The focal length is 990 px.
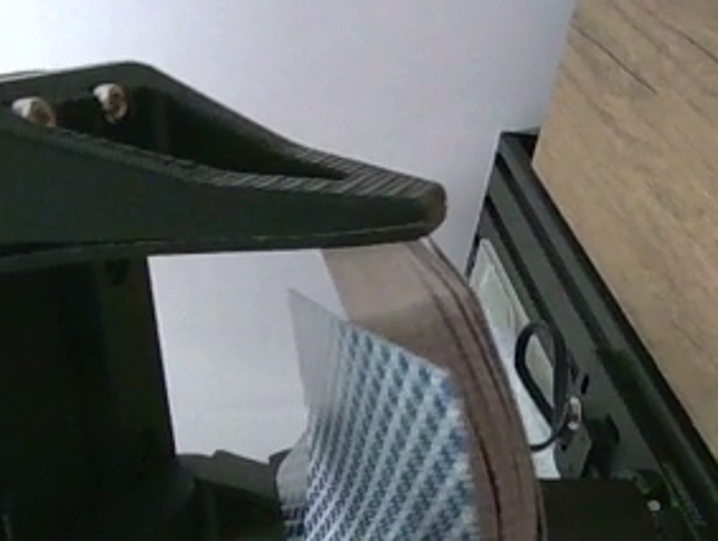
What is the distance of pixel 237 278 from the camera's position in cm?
64.7

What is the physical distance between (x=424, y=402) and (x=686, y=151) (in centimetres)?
32.1

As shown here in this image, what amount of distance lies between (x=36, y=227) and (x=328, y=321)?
49 mm

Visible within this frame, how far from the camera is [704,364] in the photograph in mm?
368

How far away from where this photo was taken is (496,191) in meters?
0.619

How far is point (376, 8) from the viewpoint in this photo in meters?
0.566

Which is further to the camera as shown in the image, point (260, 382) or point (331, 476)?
point (260, 382)

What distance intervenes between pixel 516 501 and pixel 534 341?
1.394 ft

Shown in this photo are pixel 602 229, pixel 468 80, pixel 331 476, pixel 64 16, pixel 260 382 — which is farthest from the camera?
pixel 260 382

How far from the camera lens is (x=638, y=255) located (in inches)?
16.85

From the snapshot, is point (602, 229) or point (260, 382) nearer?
point (602, 229)

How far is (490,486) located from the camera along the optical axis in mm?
114

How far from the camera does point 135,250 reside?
0.147m

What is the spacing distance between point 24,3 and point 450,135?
0.249m

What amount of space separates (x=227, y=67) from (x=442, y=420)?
49.8cm

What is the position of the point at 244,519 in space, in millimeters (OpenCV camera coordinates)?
(-24, 53, 209)

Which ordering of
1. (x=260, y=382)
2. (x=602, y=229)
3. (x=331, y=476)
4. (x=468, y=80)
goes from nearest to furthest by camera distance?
(x=331, y=476), (x=602, y=229), (x=468, y=80), (x=260, y=382)

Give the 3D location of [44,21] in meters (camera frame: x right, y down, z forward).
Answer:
(-0.166, -0.131, 0.549)

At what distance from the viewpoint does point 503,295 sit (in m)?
0.587

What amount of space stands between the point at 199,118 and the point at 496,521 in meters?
0.098

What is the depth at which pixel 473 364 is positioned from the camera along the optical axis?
11.2cm

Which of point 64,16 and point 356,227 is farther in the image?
point 64,16

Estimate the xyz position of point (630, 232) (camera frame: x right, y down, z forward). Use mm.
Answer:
(121, -17, 435)
